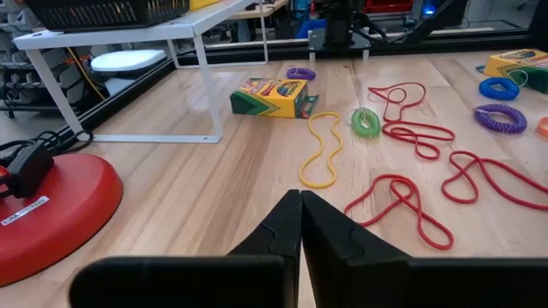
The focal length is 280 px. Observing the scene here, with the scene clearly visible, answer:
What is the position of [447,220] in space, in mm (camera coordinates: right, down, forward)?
(134, 50, 216)

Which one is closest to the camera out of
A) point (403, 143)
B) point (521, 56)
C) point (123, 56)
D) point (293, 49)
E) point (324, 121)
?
point (403, 143)

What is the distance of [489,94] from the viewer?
0.370 m

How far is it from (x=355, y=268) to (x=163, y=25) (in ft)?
0.997

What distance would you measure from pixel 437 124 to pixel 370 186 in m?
0.146

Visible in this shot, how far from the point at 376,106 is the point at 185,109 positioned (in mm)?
289

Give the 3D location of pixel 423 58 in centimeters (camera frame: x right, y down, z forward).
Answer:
(28.2, -18.7, 52.6)

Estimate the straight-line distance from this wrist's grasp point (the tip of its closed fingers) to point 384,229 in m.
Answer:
0.135

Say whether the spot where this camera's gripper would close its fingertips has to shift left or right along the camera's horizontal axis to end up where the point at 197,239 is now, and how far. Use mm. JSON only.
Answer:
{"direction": "left", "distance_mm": 75}

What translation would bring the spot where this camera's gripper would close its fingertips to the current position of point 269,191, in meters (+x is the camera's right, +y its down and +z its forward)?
(-0.017, 0.014, 0.156)

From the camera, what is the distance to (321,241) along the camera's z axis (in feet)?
0.244

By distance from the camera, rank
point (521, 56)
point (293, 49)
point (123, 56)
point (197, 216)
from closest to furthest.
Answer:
point (197, 216), point (521, 56), point (293, 49), point (123, 56)

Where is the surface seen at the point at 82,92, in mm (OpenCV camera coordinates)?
(-1651, -544, 2343)

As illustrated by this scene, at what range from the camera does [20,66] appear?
2.256 metres

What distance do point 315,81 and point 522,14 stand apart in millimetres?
4101

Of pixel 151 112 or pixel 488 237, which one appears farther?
pixel 151 112

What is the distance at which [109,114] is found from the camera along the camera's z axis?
43.9 cm

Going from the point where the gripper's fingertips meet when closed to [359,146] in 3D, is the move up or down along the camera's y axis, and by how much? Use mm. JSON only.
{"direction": "up", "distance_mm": 30}

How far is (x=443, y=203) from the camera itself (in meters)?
0.230

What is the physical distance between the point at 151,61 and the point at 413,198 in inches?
69.17

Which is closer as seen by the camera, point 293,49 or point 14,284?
point 14,284

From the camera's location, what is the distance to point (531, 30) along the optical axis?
51.0 cm

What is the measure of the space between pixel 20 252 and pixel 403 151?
0.347m

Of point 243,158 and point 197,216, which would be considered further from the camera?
point 243,158

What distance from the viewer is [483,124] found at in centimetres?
31.8

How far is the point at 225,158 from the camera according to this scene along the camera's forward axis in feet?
1.038

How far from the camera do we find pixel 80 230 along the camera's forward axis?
0.228 m
